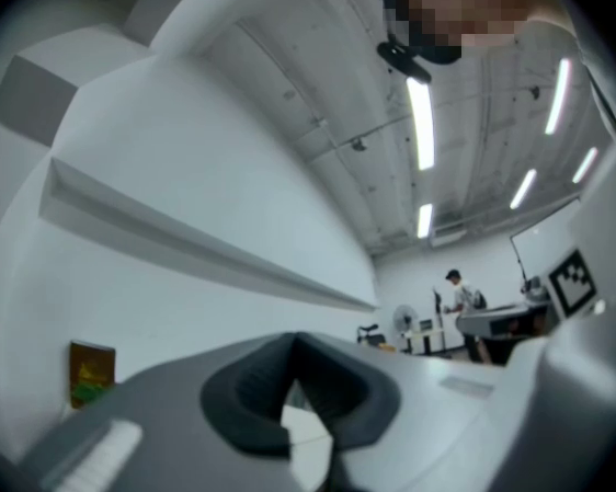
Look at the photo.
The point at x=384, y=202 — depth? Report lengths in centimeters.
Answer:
308.7
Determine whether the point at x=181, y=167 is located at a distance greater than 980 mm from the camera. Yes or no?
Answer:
no
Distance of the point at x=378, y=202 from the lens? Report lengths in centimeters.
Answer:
308.8
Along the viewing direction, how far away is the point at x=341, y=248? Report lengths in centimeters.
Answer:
222.5
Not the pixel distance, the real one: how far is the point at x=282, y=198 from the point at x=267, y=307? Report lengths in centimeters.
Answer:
80.1
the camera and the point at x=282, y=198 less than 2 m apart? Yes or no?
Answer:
yes
